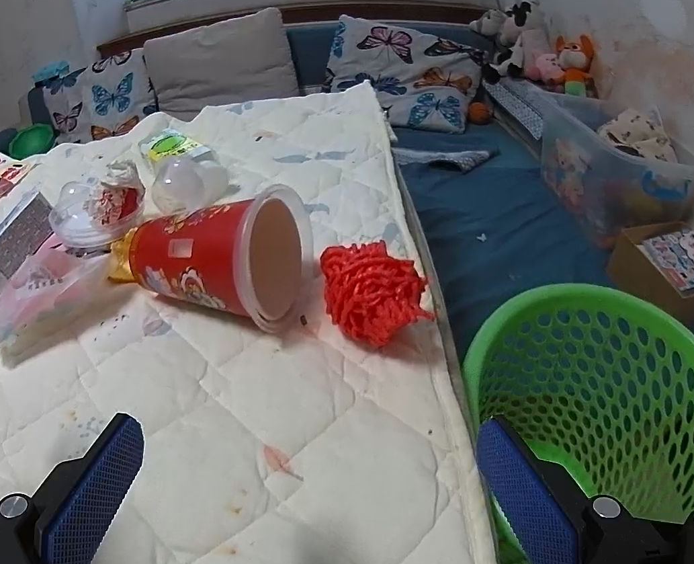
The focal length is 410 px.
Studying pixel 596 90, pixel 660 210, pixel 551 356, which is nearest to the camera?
pixel 551 356

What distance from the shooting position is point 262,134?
1.745ft

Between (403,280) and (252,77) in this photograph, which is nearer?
(403,280)

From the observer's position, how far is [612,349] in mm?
348

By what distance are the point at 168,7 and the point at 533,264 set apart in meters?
2.377

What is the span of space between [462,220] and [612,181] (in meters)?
0.363

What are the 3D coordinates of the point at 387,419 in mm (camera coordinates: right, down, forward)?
(23, 74, 215)

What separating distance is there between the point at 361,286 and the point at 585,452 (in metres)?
0.395

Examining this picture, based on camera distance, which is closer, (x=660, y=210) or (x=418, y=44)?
(x=660, y=210)

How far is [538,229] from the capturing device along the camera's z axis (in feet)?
2.877

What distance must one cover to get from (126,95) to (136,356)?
165.3 centimetres

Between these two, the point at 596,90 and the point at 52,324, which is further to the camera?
the point at 596,90

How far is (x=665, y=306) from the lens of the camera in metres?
0.606

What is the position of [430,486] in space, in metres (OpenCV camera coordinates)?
(0.043, 0.100, 0.184)

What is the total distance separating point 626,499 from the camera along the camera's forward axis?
0.331 meters

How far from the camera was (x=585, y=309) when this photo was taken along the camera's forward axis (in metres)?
0.340

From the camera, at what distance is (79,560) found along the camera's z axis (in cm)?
5.8

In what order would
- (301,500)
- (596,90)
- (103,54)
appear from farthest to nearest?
(103,54) → (596,90) → (301,500)

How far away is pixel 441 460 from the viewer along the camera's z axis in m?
0.196

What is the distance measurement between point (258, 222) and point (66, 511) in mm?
197

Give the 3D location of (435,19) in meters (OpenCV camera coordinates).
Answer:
(0.445, -1.253, 1.664)

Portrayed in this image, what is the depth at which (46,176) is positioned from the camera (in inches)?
20.50

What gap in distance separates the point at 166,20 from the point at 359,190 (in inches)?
92.88
